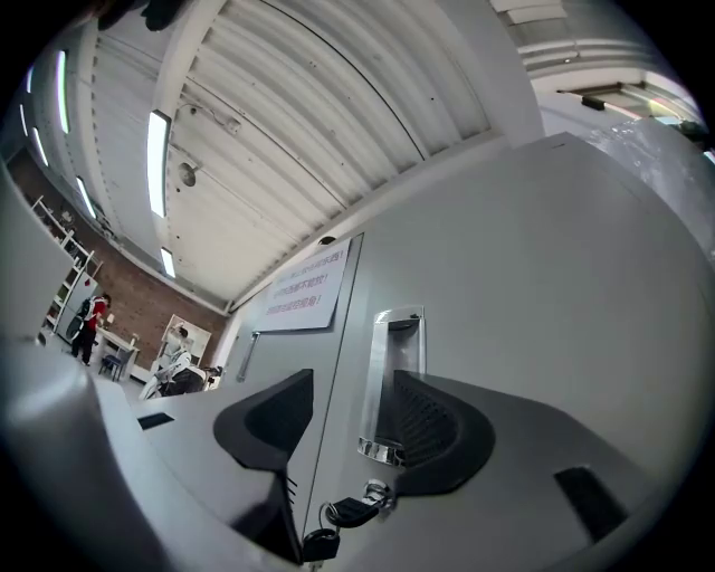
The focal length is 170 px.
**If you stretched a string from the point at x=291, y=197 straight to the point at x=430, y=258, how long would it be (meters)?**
I'd say 1.559 m.

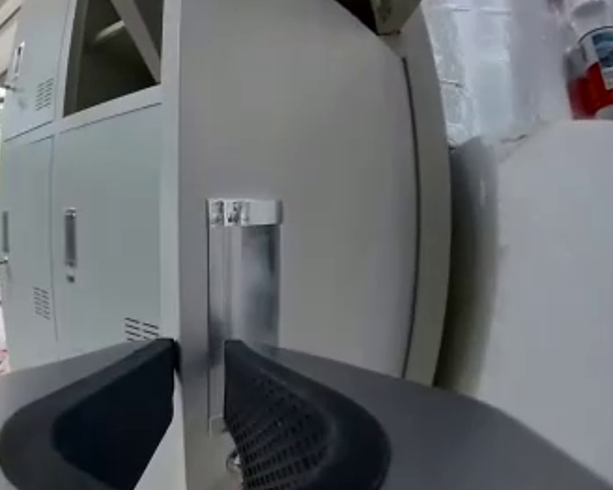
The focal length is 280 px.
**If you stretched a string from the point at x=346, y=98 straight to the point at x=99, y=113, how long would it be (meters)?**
I'd say 0.408 m.

